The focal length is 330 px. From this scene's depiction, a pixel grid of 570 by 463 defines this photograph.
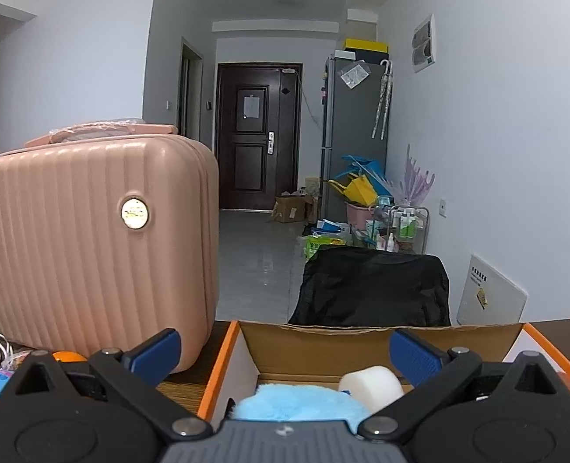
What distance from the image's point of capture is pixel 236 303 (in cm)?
214.3

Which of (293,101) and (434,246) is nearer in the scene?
(434,246)

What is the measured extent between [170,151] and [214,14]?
4328 millimetres

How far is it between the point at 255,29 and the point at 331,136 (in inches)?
89.62

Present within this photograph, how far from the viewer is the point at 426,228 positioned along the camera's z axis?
5.986ft

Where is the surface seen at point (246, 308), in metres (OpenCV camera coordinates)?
(-0.249, 0.500, 2.079)

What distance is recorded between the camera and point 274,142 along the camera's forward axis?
14.614ft

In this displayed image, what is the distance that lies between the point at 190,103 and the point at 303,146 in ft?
5.483

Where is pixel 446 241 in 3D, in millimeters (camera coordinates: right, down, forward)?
(838, 44, 1554)

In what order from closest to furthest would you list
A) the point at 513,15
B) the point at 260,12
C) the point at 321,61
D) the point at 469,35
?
the point at 513,15, the point at 469,35, the point at 260,12, the point at 321,61

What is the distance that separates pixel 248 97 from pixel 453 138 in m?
3.408

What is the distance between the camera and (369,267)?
1.068 m

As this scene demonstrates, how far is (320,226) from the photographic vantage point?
2792mm

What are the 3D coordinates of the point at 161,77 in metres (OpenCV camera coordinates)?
(-1.070, -1.357, 2.499)

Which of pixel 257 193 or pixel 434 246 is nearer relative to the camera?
pixel 434 246

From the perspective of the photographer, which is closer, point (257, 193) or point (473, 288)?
point (473, 288)

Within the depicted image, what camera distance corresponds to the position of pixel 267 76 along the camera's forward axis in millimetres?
4196

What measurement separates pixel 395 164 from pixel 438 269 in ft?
5.444

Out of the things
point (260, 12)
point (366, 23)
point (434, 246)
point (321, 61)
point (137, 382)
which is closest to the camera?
point (137, 382)

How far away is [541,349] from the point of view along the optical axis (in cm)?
24.9

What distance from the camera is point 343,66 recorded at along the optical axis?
2546mm

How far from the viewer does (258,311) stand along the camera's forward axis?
2.069 m

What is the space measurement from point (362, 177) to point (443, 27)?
1300 millimetres
